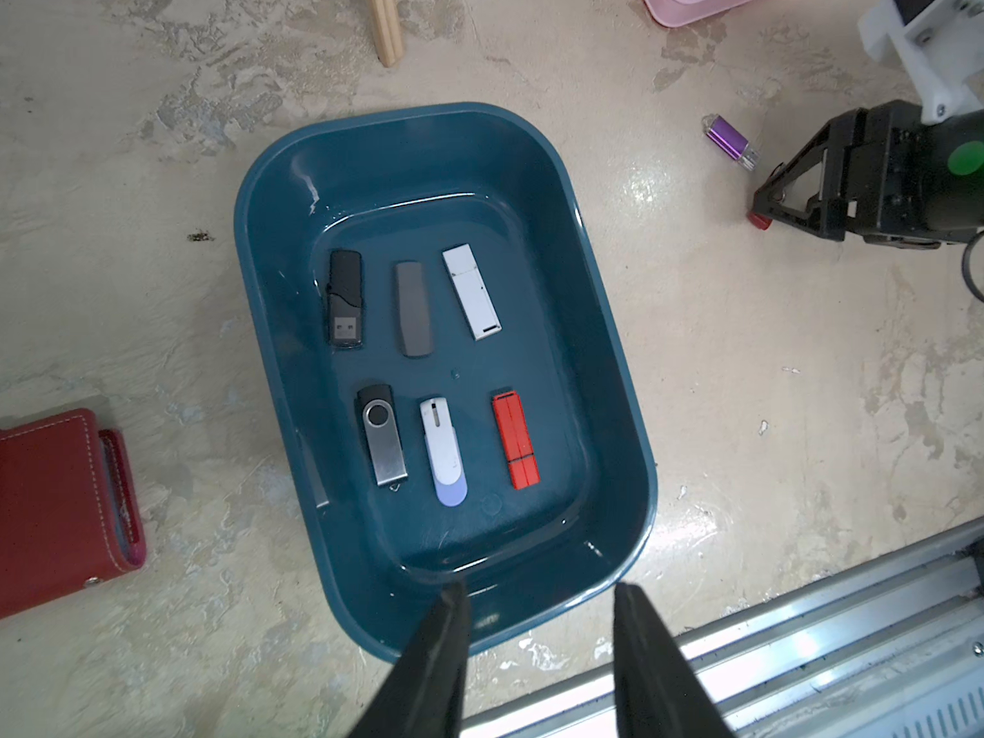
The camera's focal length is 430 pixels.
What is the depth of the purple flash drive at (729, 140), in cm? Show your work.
Actual span: about 5.3 cm
Edges: (704, 117), (755, 163)
Span in the image = sqrt((755 - 704)^2 + (163 - 117)^2) = 69 px
Distance = focal length * actual span / span in the image = 430 * 5.3 / 69 = 33.0 cm
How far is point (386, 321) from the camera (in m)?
0.264
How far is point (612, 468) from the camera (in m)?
0.257
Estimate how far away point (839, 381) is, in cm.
34.3
